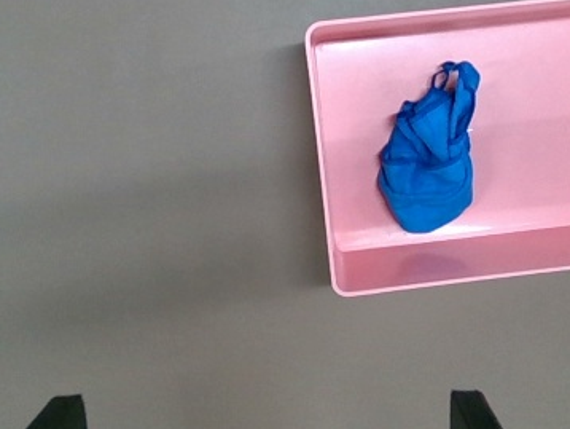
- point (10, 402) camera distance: 69 centimetres
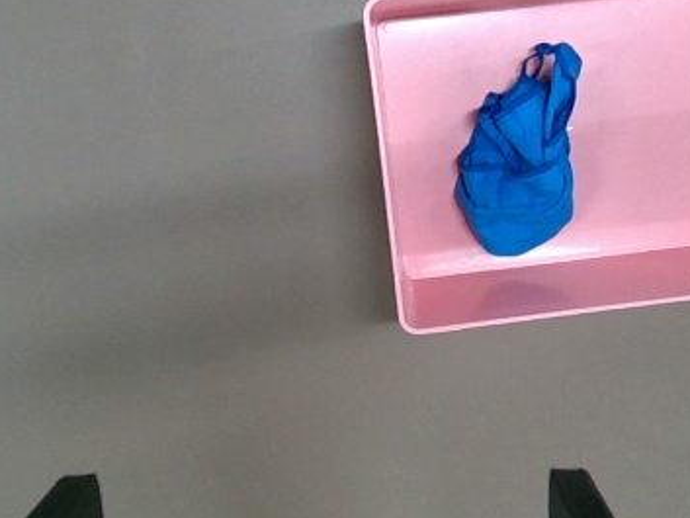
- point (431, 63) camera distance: 59 centimetres
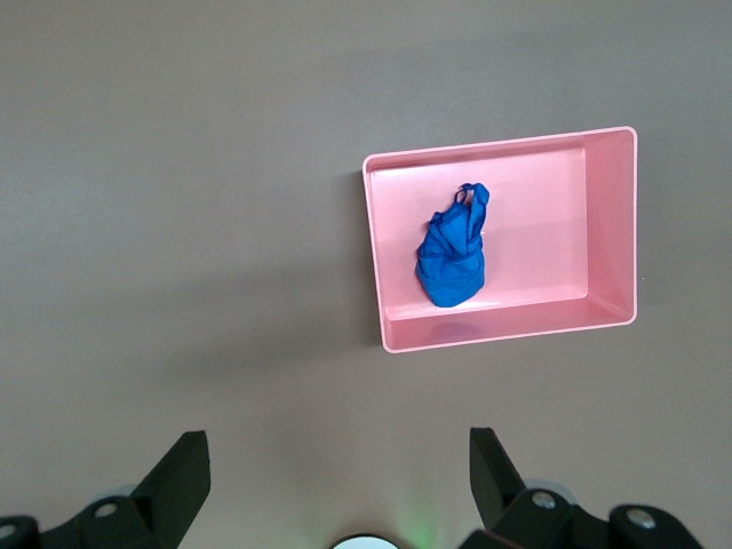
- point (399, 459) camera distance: 68 centimetres
